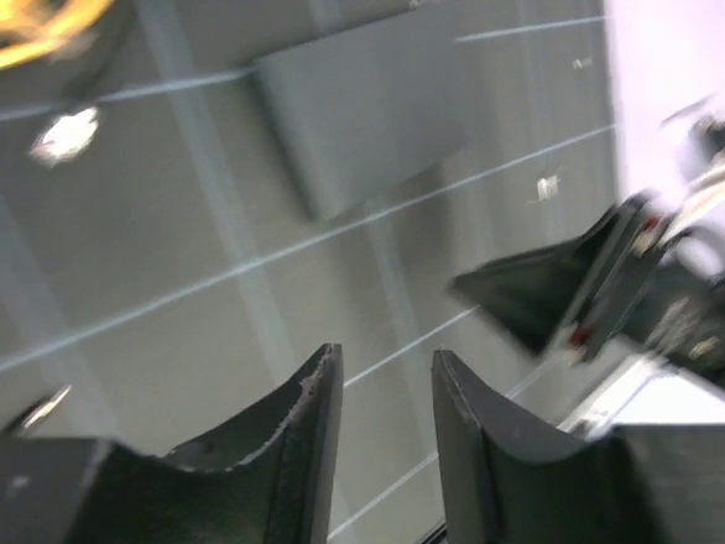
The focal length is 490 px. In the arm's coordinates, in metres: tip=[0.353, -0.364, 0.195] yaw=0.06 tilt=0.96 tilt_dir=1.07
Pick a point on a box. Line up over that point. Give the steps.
Box: pixel (360, 111)
Where the gripper would land: (205, 304)
Gap right in the picture ~ 0.089 m
Gap up in the picture ~ 0.120 m
Picture right, in the arm's axes = (cos(yaw), sin(yaw)) = (cos(0.06), sin(0.06)) = (0.998, 0.060)
Picture up, in the arm's axes = (-sin(yaw), cos(yaw)) = (-0.060, 0.998)
Move = gap right * picture right + gap up * picture up = 0.089 * (0.998, 0.060) + 0.120 * (-0.060, 0.998) = (0.082, 0.125) m
Goal = tip + move = (0.353, -0.364) + (0.082, 0.125) = (0.435, -0.239) m
Length of the move = sqrt(0.082**2 + 0.125**2) = 0.149 m
Lined up already (within 0.02 m)? 0.149 >= 0.02, so no
